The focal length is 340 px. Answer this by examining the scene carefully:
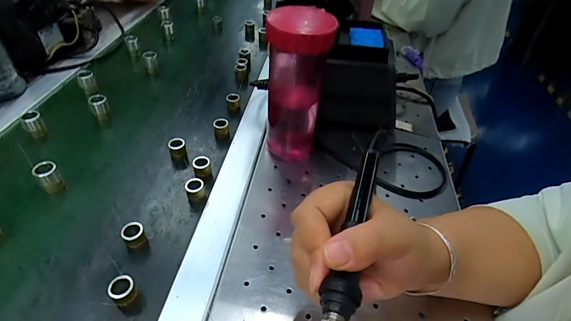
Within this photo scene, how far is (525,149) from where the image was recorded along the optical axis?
229.4 centimetres

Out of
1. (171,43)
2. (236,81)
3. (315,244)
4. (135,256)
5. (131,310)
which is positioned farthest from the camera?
(171,43)

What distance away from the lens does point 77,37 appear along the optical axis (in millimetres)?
641

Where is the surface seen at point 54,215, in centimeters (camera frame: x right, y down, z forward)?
(-25.2, 6.0, 37.2)

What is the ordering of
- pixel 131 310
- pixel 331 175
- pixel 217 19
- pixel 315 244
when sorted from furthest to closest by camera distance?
pixel 217 19, pixel 331 175, pixel 131 310, pixel 315 244

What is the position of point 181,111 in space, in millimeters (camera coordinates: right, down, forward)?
(-161, -77, 529)

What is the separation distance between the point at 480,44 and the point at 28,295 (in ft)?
3.056

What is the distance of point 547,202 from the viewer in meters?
0.317

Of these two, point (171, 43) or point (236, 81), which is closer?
point (236, 81)

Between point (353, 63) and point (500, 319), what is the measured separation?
317 millimetres

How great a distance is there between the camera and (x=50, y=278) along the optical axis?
319 mm

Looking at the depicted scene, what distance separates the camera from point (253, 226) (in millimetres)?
356

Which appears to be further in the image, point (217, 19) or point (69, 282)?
point (217, 19)

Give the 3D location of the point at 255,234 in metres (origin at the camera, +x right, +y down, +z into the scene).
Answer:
(-0.031, 0.075, 0.350)

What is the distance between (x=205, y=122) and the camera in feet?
1.639

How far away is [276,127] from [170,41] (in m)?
0.409

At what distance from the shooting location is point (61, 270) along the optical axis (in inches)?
12.76

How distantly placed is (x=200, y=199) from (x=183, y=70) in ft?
1.160

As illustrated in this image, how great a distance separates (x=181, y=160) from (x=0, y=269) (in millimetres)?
205

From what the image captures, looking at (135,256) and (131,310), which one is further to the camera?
(135,256)

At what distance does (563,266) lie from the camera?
0.258m

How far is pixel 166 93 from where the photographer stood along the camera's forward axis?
0.576 meters

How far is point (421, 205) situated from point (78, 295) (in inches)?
14.39
